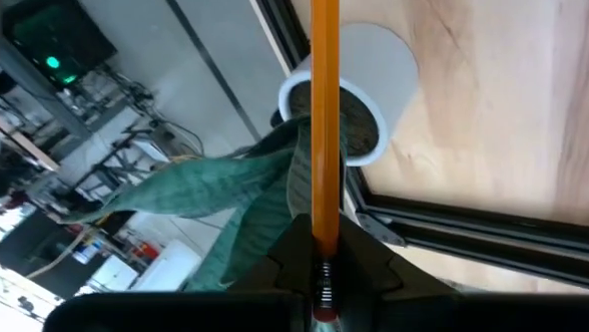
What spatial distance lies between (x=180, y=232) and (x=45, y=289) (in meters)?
1.69

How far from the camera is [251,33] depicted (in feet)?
4.89

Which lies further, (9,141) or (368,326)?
(9,141)

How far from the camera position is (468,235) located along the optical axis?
1.172ft

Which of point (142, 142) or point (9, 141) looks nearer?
point (9, 141)

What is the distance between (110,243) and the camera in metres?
2.47

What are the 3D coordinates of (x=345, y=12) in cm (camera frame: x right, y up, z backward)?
(4.1, 12.4, -26.3)

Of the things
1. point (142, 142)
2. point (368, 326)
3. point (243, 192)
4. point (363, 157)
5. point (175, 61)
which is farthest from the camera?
point (142, 142)

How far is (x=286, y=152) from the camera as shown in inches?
7.94

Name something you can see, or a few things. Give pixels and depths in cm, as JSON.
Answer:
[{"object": "orange pen", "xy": [324, 120], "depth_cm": 7.9}, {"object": "plant pot", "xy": [357, 85], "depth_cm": 21.7}]

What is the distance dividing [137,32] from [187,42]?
1.430 feet

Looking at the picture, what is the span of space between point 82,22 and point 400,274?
8.634 ft

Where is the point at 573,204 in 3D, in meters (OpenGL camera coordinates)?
(0.243, -0.033, -0.279)

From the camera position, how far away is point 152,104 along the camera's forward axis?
259.5 cm

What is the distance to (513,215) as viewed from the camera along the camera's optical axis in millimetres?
324

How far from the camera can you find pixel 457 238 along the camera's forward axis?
373mm

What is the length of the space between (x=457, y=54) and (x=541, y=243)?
202mm

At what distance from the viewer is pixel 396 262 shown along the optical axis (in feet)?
0.23
